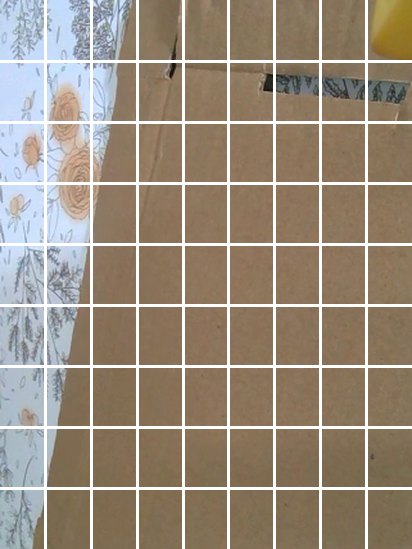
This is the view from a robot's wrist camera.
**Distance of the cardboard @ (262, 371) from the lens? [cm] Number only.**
19.4

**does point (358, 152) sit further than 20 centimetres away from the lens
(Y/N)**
N

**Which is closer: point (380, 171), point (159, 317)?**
point (380, 171)

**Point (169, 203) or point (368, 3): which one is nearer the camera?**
point (368, 3)

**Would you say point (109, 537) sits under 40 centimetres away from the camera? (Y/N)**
Y

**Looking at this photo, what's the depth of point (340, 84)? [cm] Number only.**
17.3

